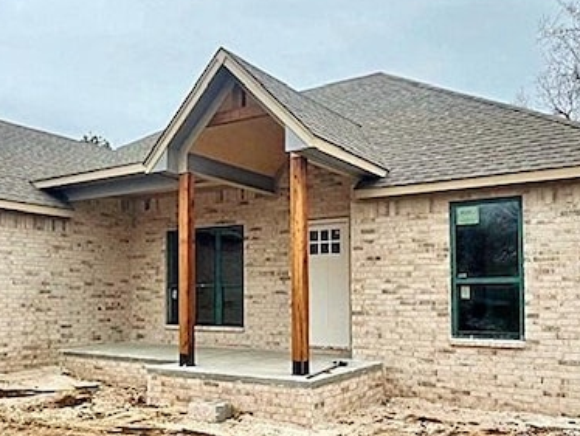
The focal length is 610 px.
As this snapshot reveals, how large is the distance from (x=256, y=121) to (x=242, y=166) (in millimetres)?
1238

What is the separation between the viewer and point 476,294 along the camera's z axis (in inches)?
332

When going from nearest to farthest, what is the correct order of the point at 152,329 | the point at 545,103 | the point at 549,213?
the point at 549,213
the point at 152,329
the point at 545,103

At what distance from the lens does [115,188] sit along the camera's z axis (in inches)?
426

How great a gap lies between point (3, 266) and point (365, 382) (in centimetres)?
646

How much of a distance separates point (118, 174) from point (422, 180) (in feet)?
16.3

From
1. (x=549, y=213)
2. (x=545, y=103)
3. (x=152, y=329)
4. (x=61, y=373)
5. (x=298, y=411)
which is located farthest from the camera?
(x=545, y=103)

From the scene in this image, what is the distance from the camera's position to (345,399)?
7.49 meters

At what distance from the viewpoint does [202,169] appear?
357 inches

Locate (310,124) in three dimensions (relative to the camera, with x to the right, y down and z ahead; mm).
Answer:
(240, -1136, 7747)

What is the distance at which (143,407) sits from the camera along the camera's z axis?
769cm

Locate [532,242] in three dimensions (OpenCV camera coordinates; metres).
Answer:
(3.06, 0.34, 8.13)

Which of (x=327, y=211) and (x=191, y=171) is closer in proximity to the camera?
(x=191, y=171)

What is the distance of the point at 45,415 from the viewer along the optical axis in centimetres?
707

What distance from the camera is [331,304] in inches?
405

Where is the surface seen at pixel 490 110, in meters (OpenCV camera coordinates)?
(3.09, -1.64, 10.08)

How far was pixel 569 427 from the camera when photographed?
7.07 m

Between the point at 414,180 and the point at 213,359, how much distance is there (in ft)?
12.8

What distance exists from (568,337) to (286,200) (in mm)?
4982

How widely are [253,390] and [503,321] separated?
136 inches

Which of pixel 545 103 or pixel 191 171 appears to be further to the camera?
pixel 545 103

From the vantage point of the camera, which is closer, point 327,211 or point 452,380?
point 452,380

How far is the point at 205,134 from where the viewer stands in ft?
29.0
